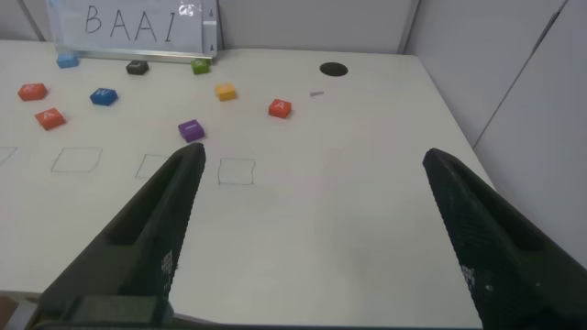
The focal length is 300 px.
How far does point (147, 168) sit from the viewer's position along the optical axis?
41.6cm

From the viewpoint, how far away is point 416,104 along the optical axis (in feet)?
1.79

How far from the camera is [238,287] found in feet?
1.00

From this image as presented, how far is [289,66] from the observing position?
24.66 inches

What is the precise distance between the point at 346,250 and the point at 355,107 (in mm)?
285

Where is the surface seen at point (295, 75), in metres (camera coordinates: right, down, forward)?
(0.009, -0.188, 0.604)

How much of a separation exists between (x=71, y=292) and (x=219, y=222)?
0.30 metres

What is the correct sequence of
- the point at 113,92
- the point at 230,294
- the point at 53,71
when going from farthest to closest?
1. the point at 53,71
2. the point at 113,92
3. the point at 230,294

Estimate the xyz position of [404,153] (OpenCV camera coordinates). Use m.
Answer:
(0.174, -0.023, 0.454)

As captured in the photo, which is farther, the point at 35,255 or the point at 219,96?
the point at 219,96

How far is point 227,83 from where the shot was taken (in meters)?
0.54

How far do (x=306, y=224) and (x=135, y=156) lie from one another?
269 mm

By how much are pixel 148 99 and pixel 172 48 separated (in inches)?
5.97

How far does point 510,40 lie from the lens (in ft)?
1.36

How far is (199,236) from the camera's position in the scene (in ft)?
1.13

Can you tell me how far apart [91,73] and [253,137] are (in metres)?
0.38

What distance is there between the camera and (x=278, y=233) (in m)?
0.35

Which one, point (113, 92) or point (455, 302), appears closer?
point (455, 302)

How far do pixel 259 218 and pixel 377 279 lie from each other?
0.15 metres

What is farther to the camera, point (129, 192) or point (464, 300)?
point (129, 192)

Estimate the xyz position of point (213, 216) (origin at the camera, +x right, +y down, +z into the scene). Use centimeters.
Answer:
(-9.5, 5.9, 36.4)

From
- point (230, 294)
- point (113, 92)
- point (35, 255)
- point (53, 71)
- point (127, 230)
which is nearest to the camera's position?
point (127, 230)

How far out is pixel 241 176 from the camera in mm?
411
